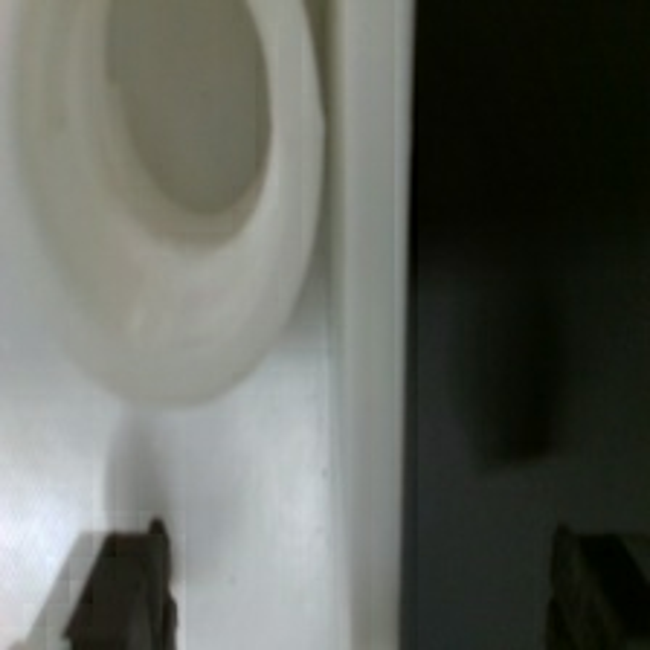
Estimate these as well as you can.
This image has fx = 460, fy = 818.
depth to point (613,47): 3.3 inches
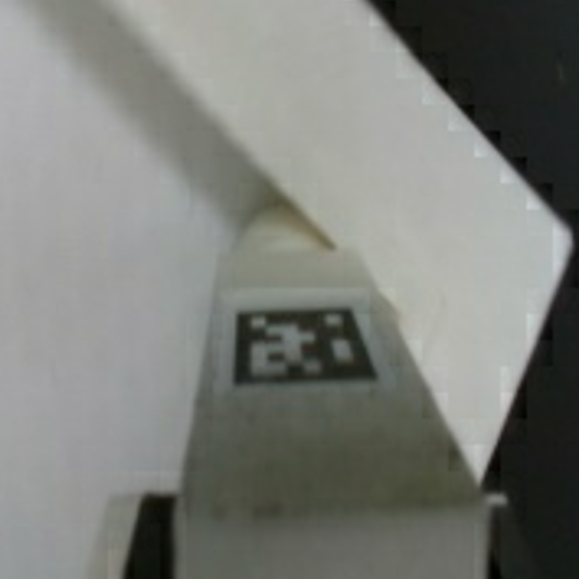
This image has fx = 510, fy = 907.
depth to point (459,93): 5.3 inches
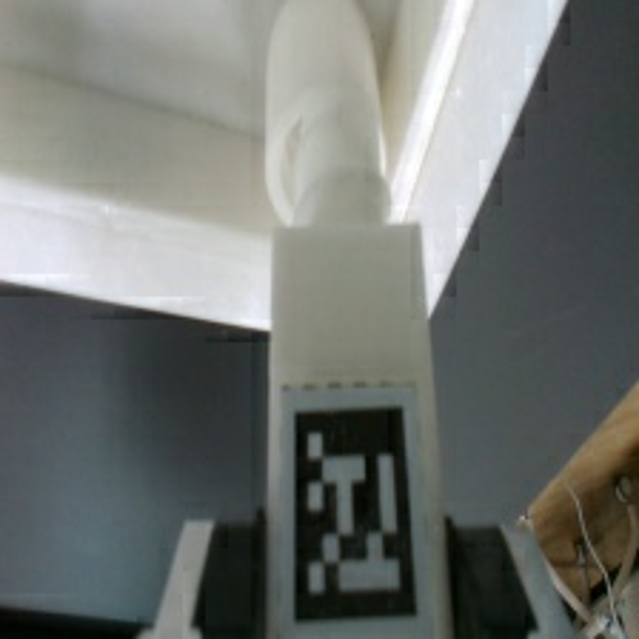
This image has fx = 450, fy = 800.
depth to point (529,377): 9.2 inches
